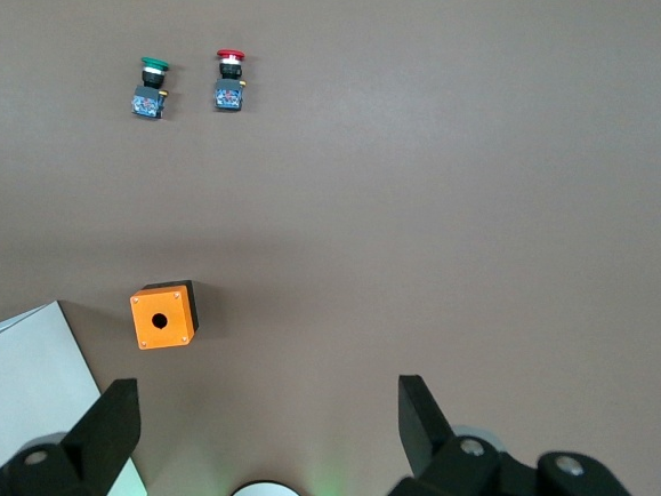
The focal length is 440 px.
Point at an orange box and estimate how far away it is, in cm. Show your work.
Position in the image: (162, 308)
Edges: (159, 284), (169, 346)
Size in pixels = sqrt((169 - 159)^2 + (346 - 284)^2) = 63 px
Physical size: about 8.9 cm
Depth = focal length * physical size / size in pixels = 440 * 8.9 / 63 = 62.2 cm
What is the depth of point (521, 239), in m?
0.654
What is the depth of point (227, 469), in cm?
71.4
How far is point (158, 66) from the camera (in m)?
0.601
